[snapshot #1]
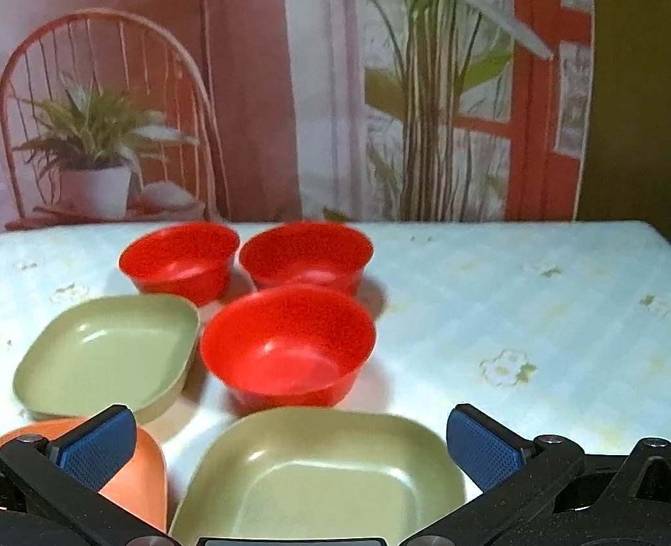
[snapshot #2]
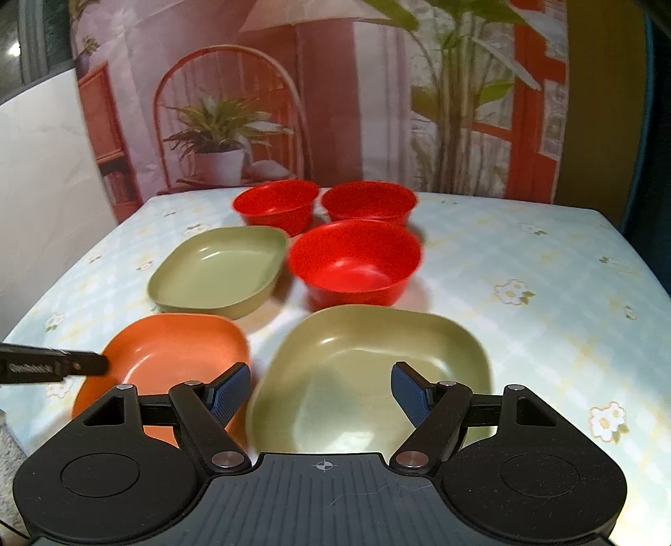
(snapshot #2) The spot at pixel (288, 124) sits fifty-six centimetres from the camera.
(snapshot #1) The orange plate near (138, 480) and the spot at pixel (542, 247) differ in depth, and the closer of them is the orange plate near (138, 480).
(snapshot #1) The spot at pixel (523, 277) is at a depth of forty-five centimetres.
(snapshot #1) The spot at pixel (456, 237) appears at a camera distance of fifty-three centimetres.
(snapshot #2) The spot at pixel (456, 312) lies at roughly twenty-six centimetres from the camera.
